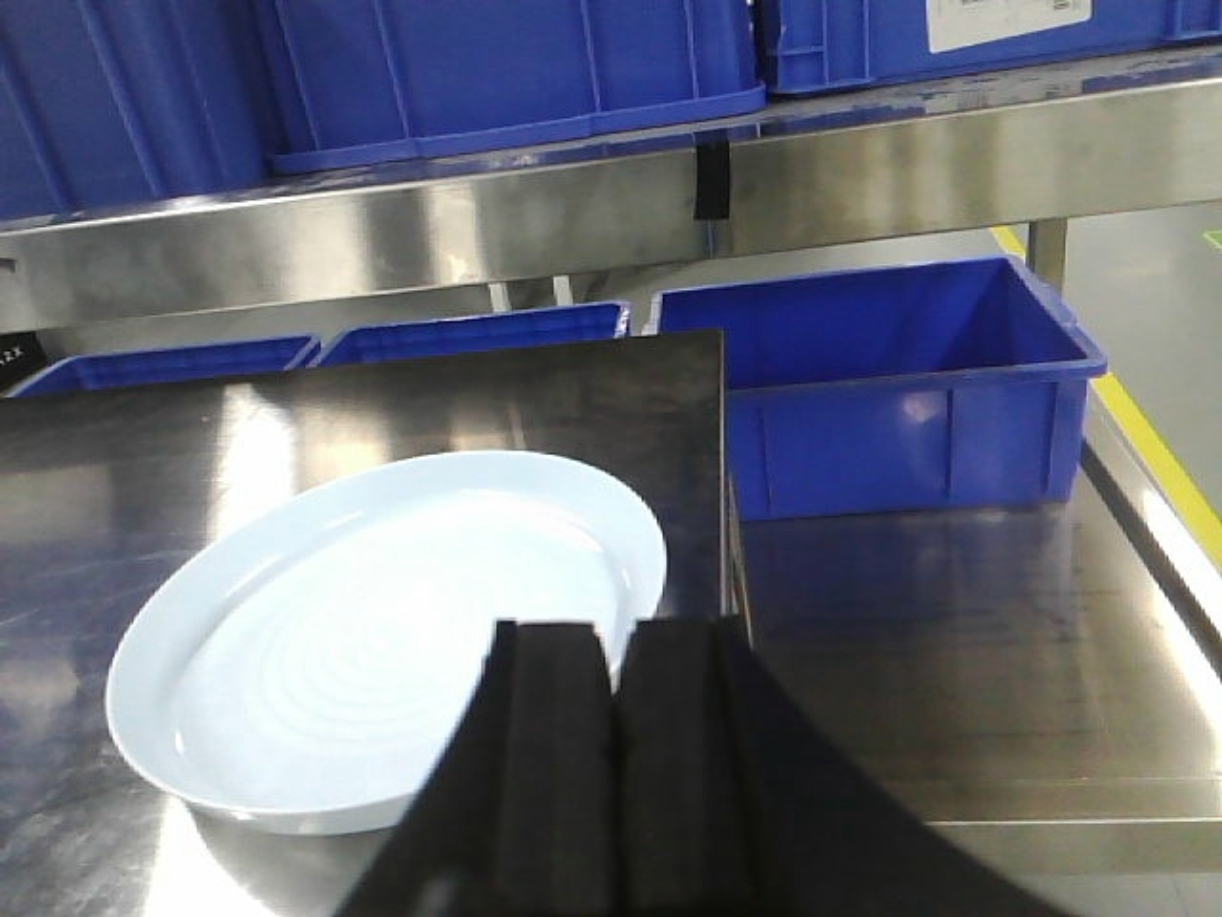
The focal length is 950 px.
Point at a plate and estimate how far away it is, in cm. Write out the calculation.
Pixel: (291, 682)
Edge pixels: (157, 784), (605, 474)
Span in pixels = sqrt((605 - 157)**2 + (784 - 474)**2) = 545 px
Actual span ~ 18.4 cm
Distance from the camera = focal length * actual span / span in pixels = 950 * 18.4 / 545 = 32.1 cm
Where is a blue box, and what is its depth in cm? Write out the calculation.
Pixel: (384, 81)
Edge pixels: (275, 86), (749, 36)
Span in pixels = sqrt((749 - 275)**2 + (86 - 36)**2) = 477 px
Actual span ~ 31.8 cm
Distance from the camera = focal length * actual span / span in pixels = 950 * 31.8 / 477 = 63.3 cm
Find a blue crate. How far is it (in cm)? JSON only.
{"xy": [923, 386], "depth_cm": 103.4}
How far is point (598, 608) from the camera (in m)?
0.331
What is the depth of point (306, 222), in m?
0.535
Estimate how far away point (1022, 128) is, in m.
0.473
